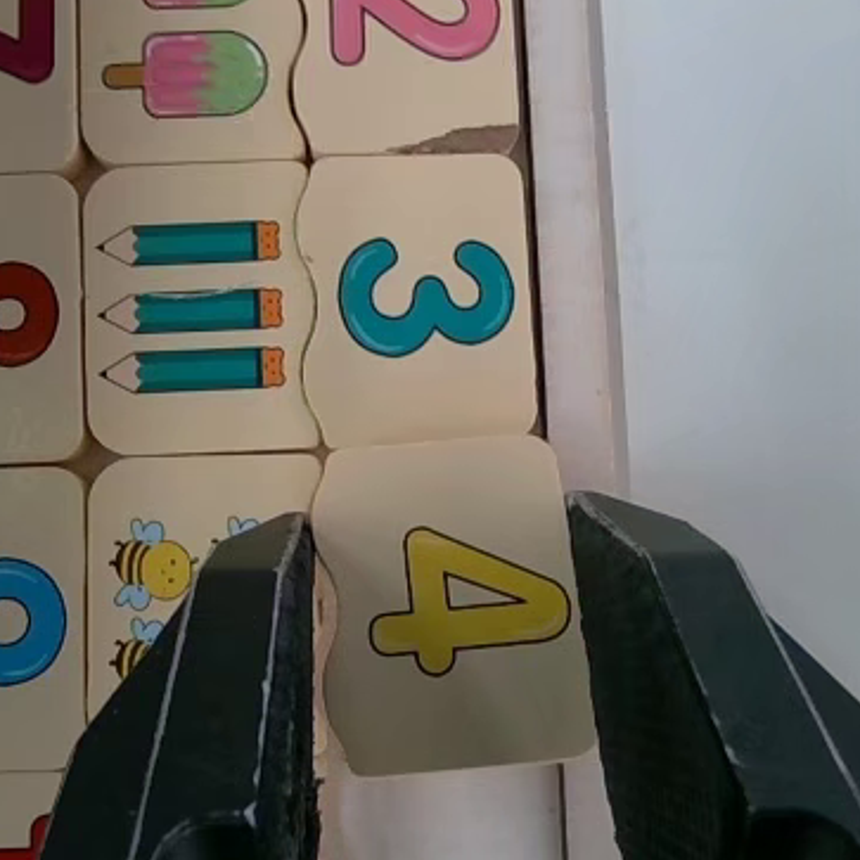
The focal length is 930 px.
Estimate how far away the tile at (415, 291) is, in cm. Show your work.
Physical size: about 3.5 cm
Edges: (407, 157), (425, 438)
Size in pixels = sqrt((425 - 407)^2 + (438 - 157)^2) = 282 px
Distance = focal length * physical size / size in pixels = 930 * 3.5 / 282 = 11.5 cm
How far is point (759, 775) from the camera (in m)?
0.060
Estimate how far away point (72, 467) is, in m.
0.111
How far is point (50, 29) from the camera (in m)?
0.115
